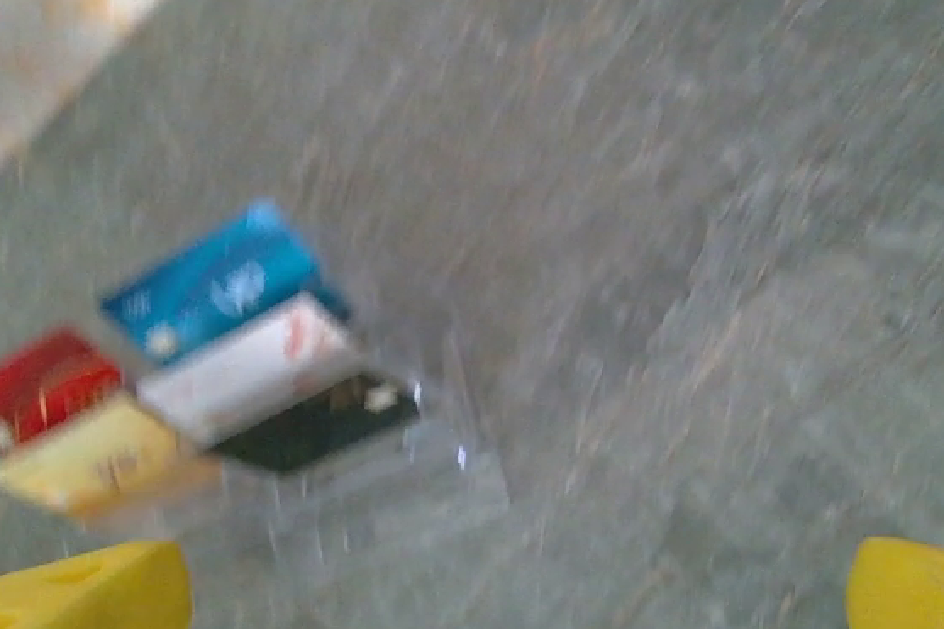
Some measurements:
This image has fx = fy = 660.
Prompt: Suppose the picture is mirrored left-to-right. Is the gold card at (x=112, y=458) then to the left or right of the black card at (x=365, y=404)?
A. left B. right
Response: B

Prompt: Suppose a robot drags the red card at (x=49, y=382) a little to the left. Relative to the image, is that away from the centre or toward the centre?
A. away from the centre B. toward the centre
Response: A

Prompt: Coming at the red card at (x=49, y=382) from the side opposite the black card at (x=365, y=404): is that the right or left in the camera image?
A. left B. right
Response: A

